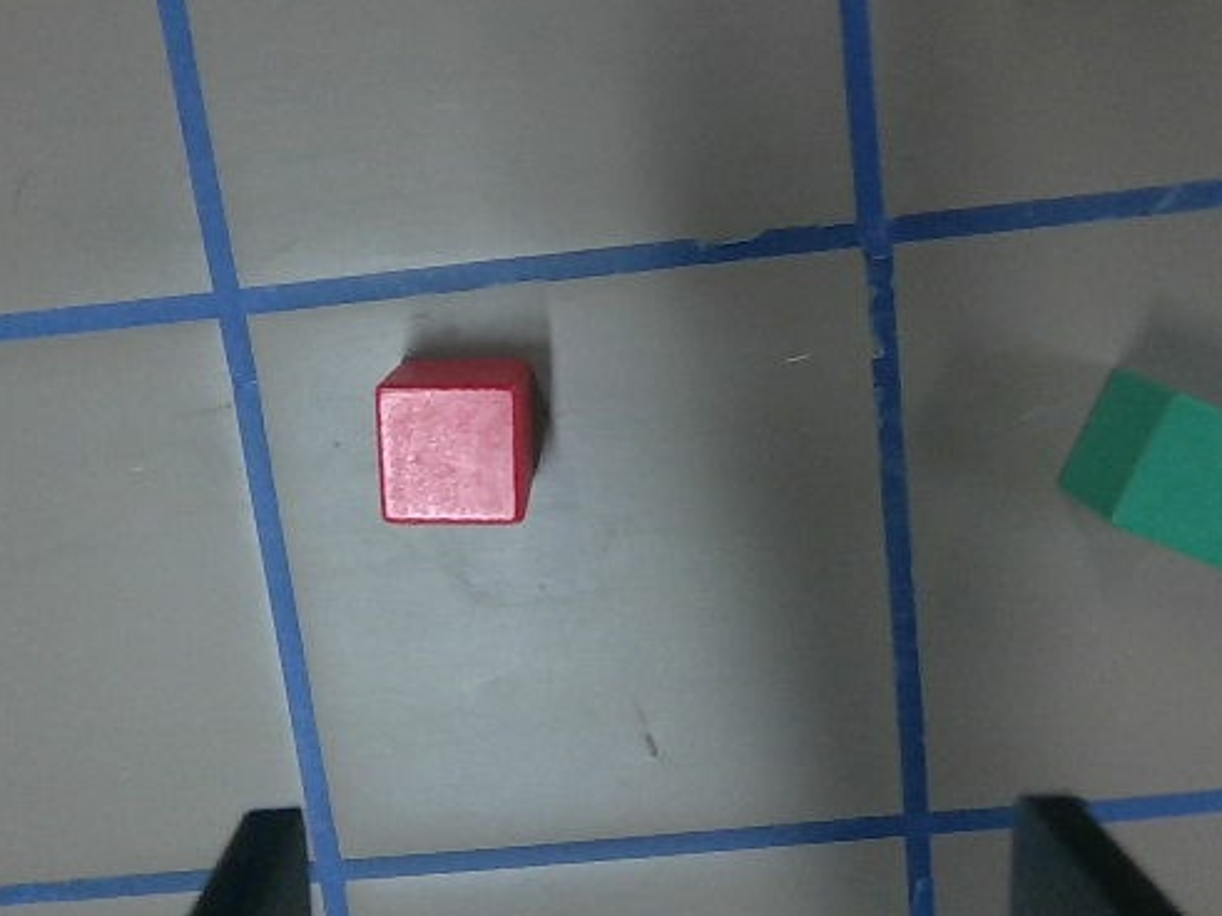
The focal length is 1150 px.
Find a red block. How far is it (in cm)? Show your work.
Pixel: (459, 421)
Endpoints: (379, 440), (536, 440)
Span in pixels = 536 - 379 = 157 px
Real span ≈ 5.4 cm
Depth = focal length · real span / span in pixels = 1150 · 5.4 / 157 = 39.6 cm
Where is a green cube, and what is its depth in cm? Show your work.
Pixel: (1183, 471)
Endpoints: (1153, 538), (1208, 404)
Span in pixels = √((1208 - 1153)² + (538 - 404)²) = 145 px
Real span ≈ 4.7 cm
Depth = focal length · real span / span in pixels = 1150 · 4.7 / 145 = 37.3 cm
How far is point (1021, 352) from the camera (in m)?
0.42
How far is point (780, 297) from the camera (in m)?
0.42
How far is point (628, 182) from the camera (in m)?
0.42
